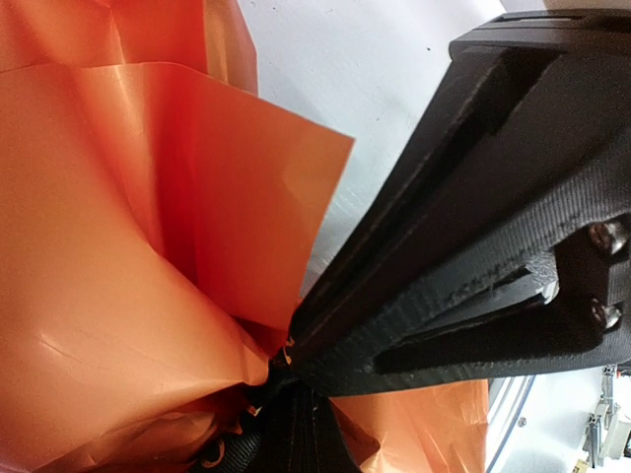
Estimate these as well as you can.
What's the additional depth of the spot at (185, 262) compared with the spot at (460, 133) (centimetres)?
The front-to-back separation from the spot at (460, 133) back to the spot at (185, 262) is 2.4 centimetres.

which is nearer, the spot at (257, 314) or the spot at (61, 355)
Weighing the spot at (257, 314) against the spot at (61, 355) for camera distance, the nearer is the spot at (61, 355).

How far back from the lens is the spot at (133, 147) (centimetres)?
From where the picture was taken, the spot at (133, 147) is about 7.1 centimetres away.

How distant is the spot at (460, 133) from the spot at (429, 173) (centimetres)?
Straight-line distance, the spot at (429, 173) to the spot at (460, 133): 1.1 centimetres.

